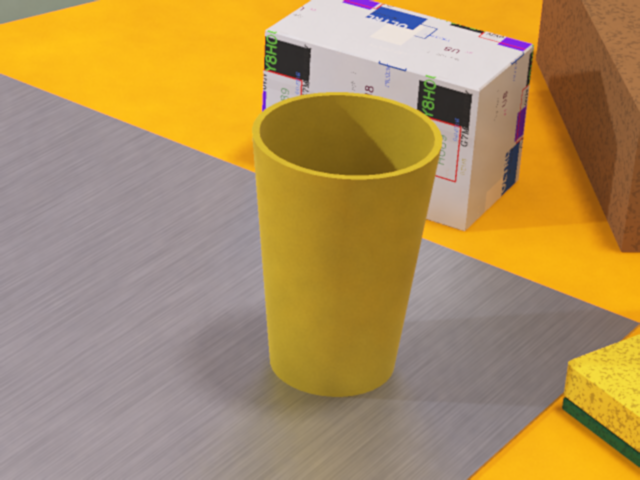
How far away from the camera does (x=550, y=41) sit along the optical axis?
108.0 centimetres

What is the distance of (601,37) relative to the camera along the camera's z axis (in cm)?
97.0

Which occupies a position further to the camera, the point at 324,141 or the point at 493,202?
the point at 493,202

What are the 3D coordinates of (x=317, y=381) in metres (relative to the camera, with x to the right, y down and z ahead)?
(-0.001, 0.059, 0.810)

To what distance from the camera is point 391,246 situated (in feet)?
2.543

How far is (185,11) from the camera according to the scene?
1153mm

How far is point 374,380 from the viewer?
816 millimetres

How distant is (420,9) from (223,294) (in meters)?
0.353

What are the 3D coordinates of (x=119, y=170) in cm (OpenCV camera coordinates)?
(-10.0, -3.5, 97.5)

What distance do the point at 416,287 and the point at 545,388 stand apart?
9.3 centimetres

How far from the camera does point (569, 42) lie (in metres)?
1.036

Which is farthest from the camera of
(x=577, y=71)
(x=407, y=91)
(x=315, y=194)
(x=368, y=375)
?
(x=577, y=71)

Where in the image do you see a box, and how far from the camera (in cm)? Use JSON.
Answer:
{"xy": [422, 77], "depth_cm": 91.7}

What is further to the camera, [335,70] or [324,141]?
[335,70]

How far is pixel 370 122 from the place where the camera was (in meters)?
0.815

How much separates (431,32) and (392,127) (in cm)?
15.8

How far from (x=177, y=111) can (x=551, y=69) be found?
0.209 meters

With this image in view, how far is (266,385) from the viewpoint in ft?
2.685
